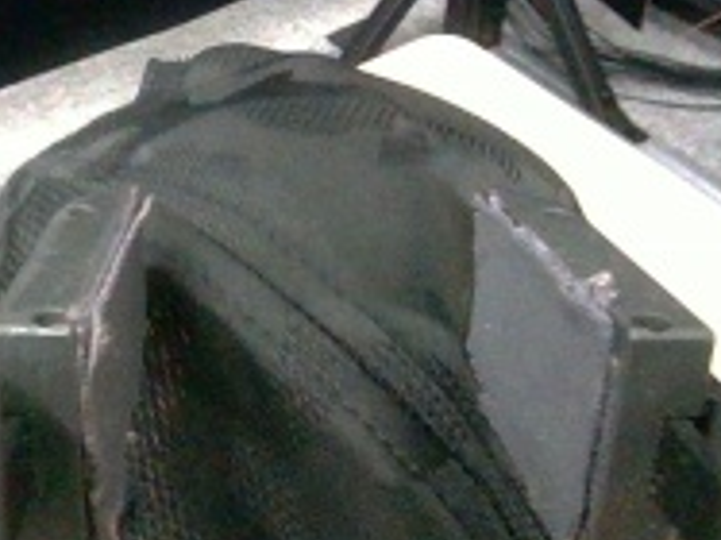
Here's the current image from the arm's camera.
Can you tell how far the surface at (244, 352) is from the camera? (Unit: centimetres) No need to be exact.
approx. 12cm
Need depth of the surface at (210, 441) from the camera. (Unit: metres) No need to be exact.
approx. 0.12m
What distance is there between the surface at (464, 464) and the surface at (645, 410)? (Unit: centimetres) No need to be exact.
approx. 4cm
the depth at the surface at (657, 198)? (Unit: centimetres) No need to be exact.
approx. 50cm
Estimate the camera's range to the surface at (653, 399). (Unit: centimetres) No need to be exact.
approx. 8cm
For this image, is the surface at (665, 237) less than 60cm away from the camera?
yes
